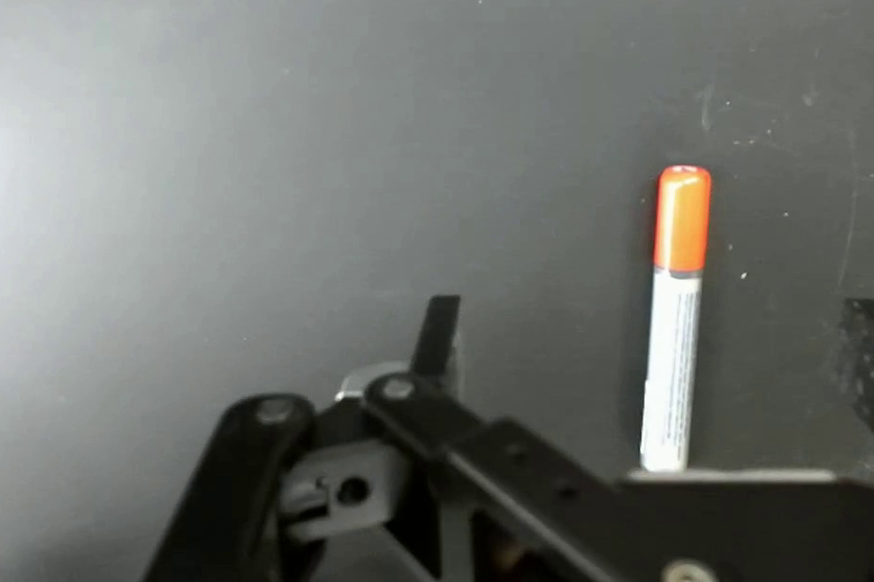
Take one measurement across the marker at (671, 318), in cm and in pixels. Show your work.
True span: about 1.7 cm
Endpoints: (652, 317), (698, 320)
Span in the image = sqrt((698 - 652)^2 + (320 - 317)^2) = 46 px
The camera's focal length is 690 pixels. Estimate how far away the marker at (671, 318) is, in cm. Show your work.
Depth = focal length * true span / span in the image = 690 * 1.7 / 46 = 25.5 cm
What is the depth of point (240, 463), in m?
0.10
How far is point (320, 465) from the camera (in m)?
0.11
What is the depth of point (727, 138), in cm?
25.8
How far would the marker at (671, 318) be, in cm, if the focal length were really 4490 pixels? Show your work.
Depth = focal length * true span / span in the image = 4490 * 1.7 / 46 = 165.9 cm
